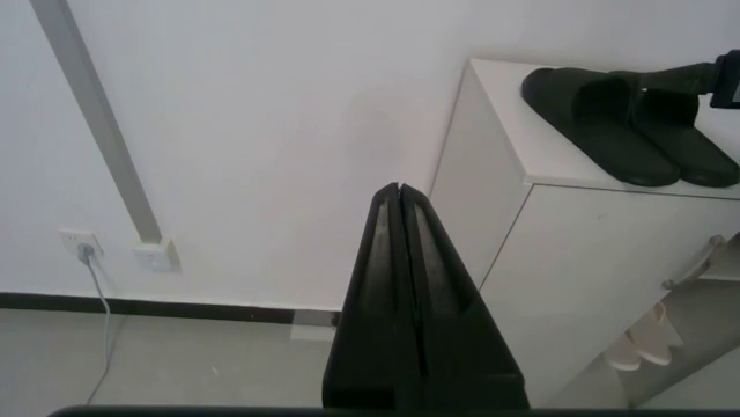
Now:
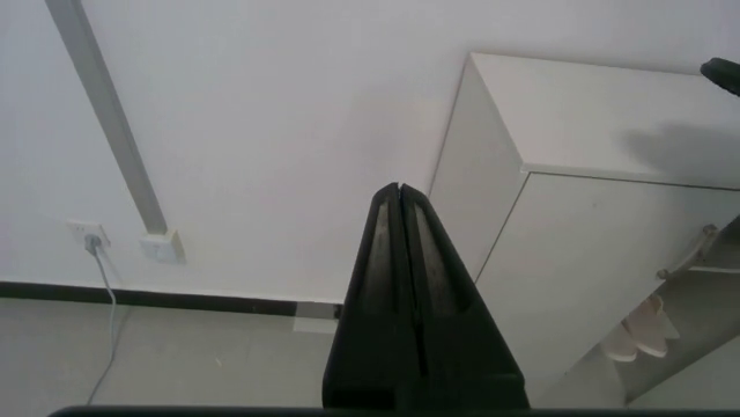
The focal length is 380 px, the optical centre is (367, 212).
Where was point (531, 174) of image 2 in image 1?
[535, 185]
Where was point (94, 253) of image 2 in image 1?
[87, 262]
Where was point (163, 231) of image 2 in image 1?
[158, 239]
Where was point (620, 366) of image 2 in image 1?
[623, 375]
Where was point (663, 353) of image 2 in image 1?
[666, 361]
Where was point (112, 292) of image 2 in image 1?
[106, 301]
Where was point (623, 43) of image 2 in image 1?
[625, 48]
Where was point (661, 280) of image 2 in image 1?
[667, 291]
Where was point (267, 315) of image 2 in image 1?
[265, 323]
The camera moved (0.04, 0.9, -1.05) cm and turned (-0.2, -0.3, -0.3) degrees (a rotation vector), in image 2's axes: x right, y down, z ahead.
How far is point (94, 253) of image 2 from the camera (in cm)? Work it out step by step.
In image 1: (87, 262)
Lens distortion: small
Without the rotation = (87, 262) rotated by (0.2, 0.3, 0.3) degrees = (90, 259)
Shift in y = 259 - 253 = 6 px, too small to triangulate
Estimated depth ≈ 70.6 cm
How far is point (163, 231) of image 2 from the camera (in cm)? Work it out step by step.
In image 1: (158, 239)
Lens distortion: small
Without the rotation = (158, 239) rotated by (0.2, 0.3, 0.3) degrees = (160, 237)
Shift in y = 237 - 231 = 6 px, too small to triangulate
Estimated depth ≈ 66.9 cm
